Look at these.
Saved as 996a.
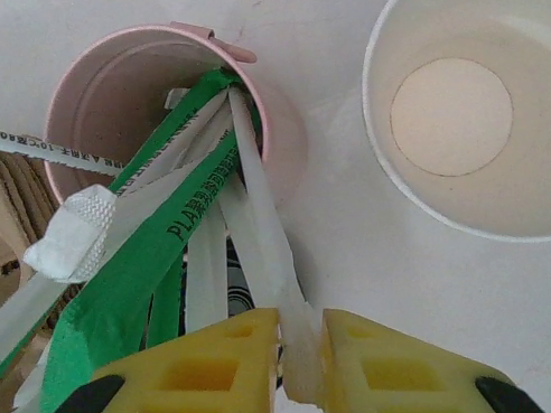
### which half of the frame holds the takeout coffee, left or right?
right

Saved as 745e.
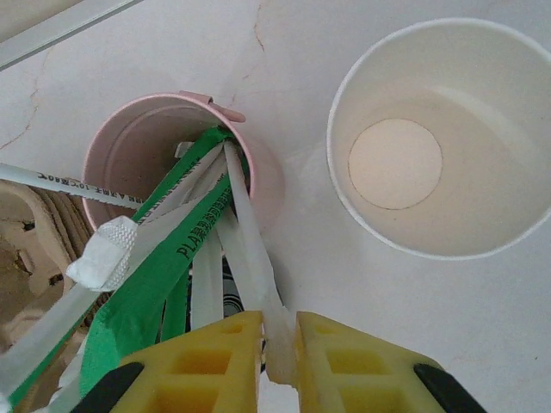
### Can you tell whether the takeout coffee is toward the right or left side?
right

